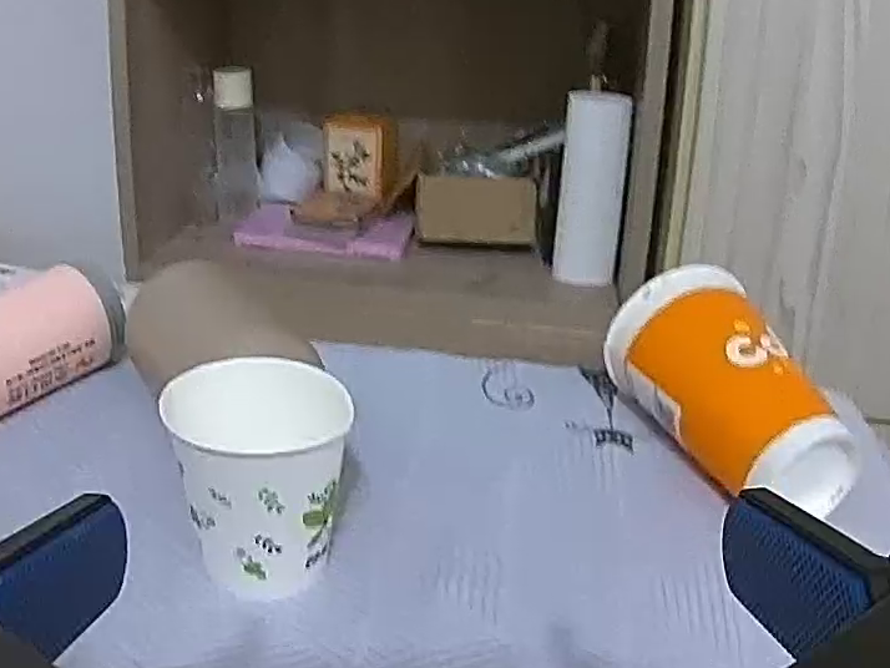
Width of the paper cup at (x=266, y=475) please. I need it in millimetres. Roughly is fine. 67 mm.
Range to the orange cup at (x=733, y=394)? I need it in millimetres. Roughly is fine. 414 mm.
